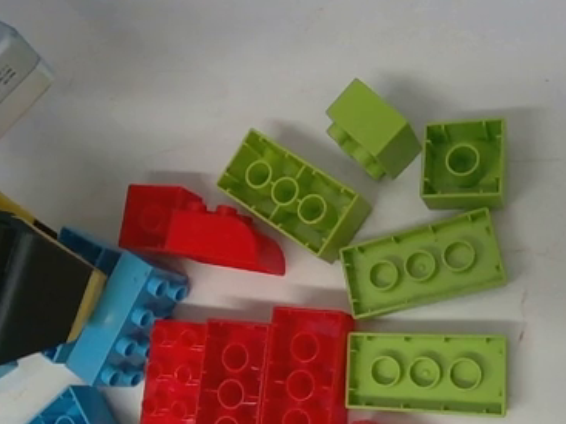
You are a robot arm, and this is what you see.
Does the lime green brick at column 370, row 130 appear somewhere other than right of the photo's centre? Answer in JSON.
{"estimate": "no"}
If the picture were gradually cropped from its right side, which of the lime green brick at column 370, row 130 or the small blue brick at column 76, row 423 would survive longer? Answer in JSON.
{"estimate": "the small blue brick"}
